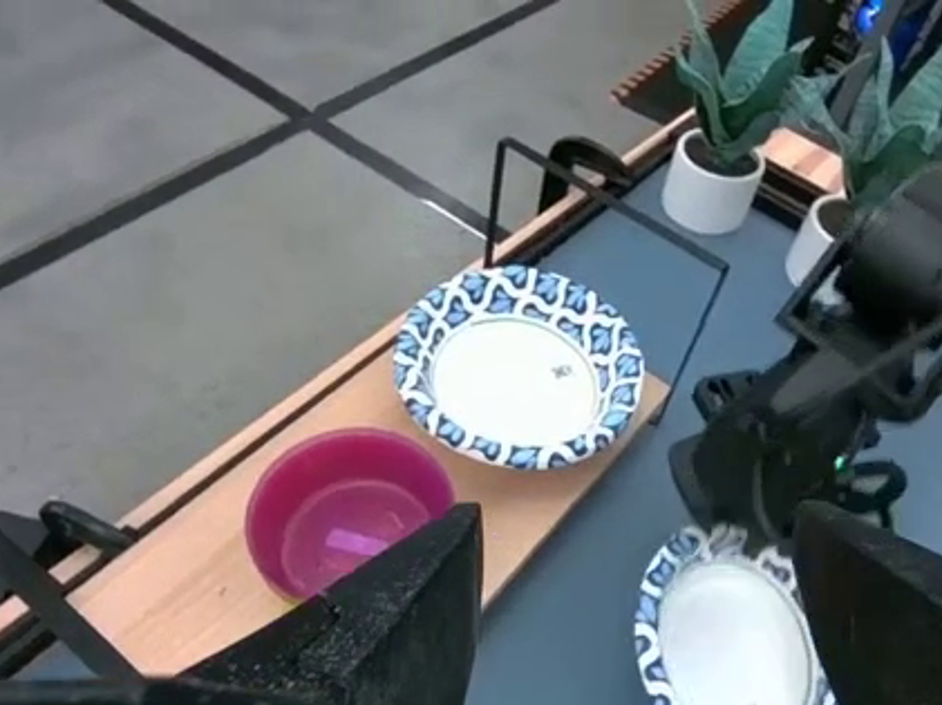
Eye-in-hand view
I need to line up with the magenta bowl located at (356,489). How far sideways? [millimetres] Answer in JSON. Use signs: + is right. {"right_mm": -151}
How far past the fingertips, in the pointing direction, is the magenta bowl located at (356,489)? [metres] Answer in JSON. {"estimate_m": 0.321}
